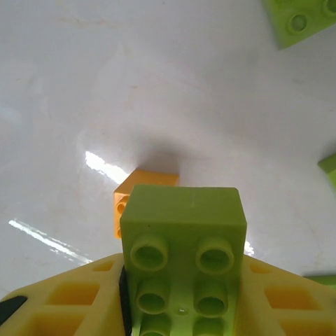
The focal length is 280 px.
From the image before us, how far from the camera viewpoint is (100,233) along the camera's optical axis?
8.51 inches

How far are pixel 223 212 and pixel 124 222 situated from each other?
0.083 feet

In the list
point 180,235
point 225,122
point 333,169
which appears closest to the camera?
point 180,235

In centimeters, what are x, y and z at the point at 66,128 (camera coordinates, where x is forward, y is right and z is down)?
(19.2, -7.0, -2.7)

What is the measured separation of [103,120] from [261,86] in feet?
0.33

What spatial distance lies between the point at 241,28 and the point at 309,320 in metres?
0.14

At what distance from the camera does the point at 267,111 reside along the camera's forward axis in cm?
16.1

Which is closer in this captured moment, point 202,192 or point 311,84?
point 202,192

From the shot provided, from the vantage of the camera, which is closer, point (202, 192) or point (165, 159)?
point (202, 192)

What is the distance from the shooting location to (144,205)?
0.245 feet

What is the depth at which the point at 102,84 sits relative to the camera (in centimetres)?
17.7

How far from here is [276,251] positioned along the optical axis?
19.0cm

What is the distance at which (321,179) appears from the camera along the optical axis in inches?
6.57

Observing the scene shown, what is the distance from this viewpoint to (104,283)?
0.07 m

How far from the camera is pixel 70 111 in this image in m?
0.19

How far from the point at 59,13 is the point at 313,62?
0.496ft

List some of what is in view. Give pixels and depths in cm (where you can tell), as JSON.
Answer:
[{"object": "rectangular lime-green lego brick", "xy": [184, 241], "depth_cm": 7.0}, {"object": "orange brick", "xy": [124, 202]}]

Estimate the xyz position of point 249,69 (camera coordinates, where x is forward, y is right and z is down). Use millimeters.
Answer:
(155, 47, -56)
